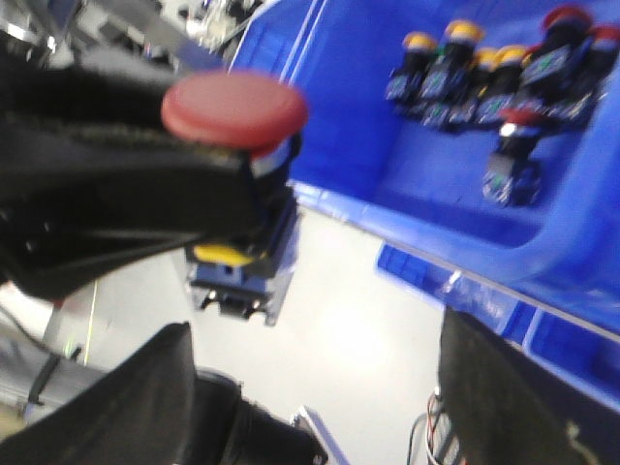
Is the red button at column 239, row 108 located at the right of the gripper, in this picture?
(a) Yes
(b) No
(b) No
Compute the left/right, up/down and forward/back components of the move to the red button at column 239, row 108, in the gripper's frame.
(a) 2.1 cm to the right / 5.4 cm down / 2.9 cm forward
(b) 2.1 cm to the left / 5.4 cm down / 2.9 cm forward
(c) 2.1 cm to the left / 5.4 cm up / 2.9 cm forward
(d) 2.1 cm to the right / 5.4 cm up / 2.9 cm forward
(c) 2.1 cm to the left / 5.4 cm up / 2.9 cm forward
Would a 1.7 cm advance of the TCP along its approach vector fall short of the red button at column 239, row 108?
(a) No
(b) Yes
(b) Yes
